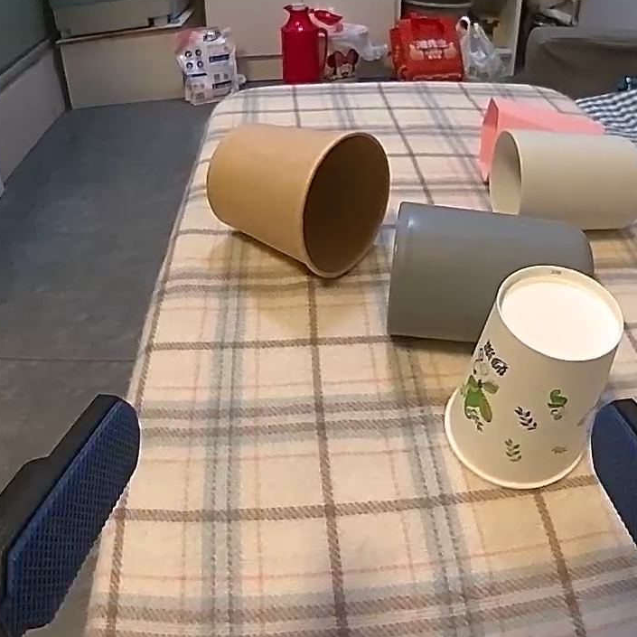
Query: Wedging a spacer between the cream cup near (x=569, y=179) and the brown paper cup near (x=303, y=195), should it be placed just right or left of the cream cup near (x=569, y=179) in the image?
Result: Left.
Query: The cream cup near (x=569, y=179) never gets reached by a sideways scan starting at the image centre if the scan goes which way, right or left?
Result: Left.
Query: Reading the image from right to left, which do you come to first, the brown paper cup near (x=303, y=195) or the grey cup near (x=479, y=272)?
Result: The grey cup.
